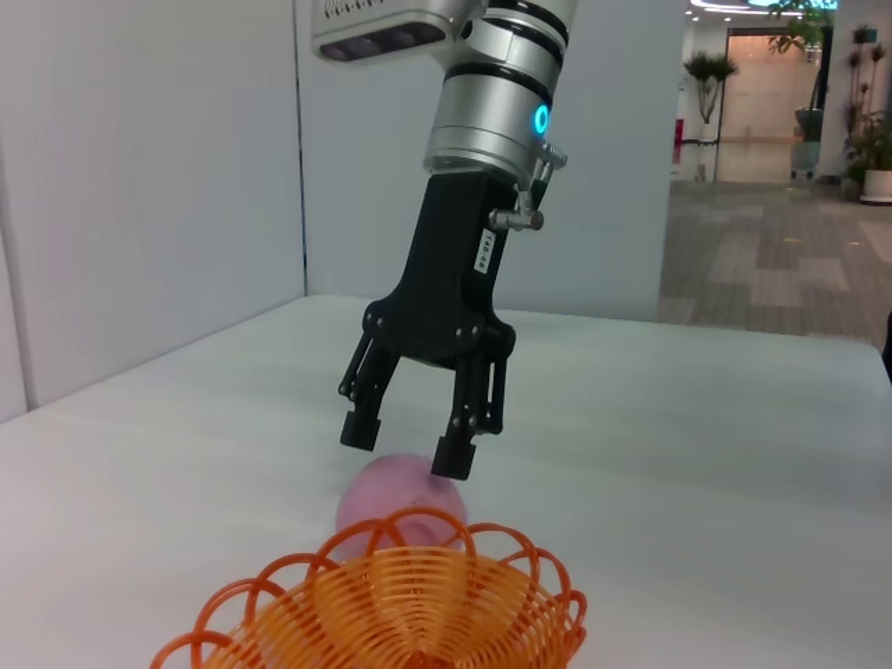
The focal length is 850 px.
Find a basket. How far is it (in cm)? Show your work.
Position in the image: (400, 606)
Edge pixels: (223, 588), (570, 588)
Span in the image = 570 − 223 = 347 px
Real span ≈ 12.7 cm
Depth = focal length × real span / span in the image = 850 × 12.7 / 347 = 31.1 cm
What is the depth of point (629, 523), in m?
0.439
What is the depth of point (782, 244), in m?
3.846
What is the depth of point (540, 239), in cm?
84.2
